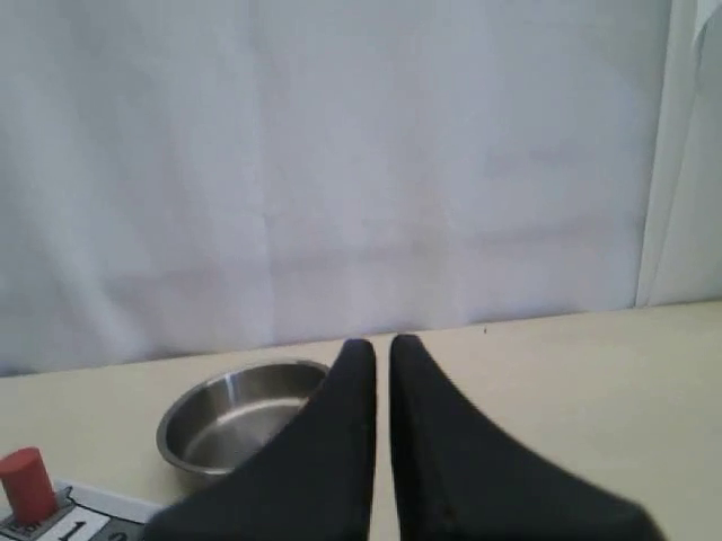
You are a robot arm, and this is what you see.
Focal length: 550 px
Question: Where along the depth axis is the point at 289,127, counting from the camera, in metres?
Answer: around 0.660 m

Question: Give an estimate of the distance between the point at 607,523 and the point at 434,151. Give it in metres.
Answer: around 0.636 m

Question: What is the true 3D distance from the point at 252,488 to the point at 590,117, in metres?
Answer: around 0.677 m

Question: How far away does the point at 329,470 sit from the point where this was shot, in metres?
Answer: around 0.067 m

